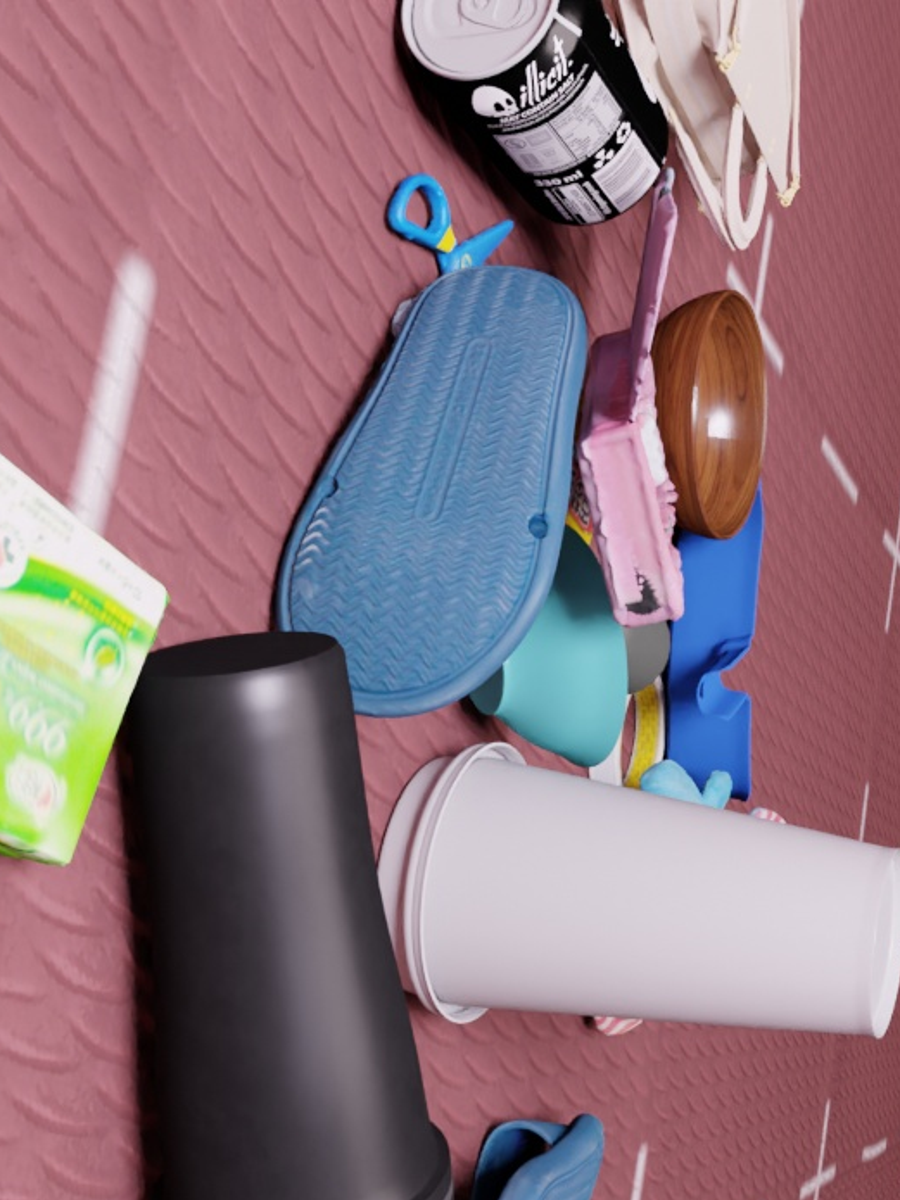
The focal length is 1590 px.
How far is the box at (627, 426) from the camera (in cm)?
74.6
